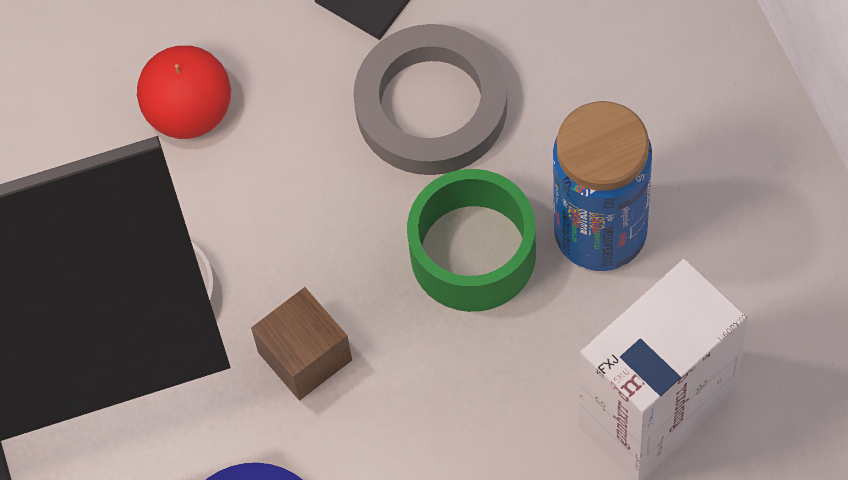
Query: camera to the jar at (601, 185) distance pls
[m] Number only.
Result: 1.88
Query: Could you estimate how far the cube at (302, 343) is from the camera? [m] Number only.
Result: 1.95
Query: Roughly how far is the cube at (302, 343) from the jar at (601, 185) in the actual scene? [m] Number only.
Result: 0.24
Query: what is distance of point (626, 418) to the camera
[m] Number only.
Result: 1.85
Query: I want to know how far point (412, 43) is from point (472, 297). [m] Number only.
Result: 0.21
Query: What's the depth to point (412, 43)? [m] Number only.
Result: 2.07
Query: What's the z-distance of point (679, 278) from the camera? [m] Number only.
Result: 1.85
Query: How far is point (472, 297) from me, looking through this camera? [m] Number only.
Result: 1.98
